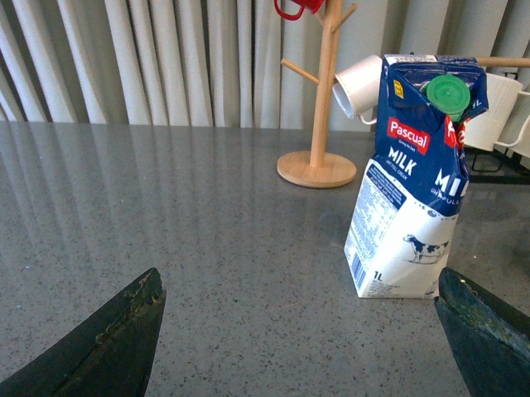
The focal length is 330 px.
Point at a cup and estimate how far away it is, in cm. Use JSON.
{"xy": [356, 90], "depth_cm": 44.7}
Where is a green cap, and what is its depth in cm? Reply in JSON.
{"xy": [448, 93], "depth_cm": 21.9}
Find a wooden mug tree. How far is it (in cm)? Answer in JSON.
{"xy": [315, 169], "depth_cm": 52.5}
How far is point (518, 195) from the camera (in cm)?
50.3
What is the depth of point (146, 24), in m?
0.632
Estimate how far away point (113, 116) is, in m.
0.755
